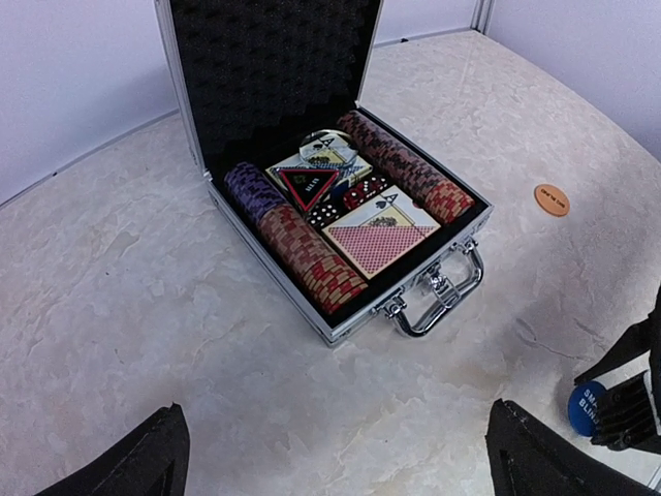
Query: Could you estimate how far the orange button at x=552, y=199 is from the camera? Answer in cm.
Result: Approximately 37.8 cm.
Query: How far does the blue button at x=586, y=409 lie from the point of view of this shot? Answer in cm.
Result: About 22.8 cm.
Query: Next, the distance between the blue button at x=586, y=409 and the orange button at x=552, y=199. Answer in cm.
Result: roughly 24.8 cm
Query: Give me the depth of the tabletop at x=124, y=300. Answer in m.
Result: Maybe 0.307 m.
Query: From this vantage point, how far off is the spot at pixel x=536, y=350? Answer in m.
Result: Maybe 0.281 m.
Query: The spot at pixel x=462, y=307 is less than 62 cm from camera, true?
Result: yep
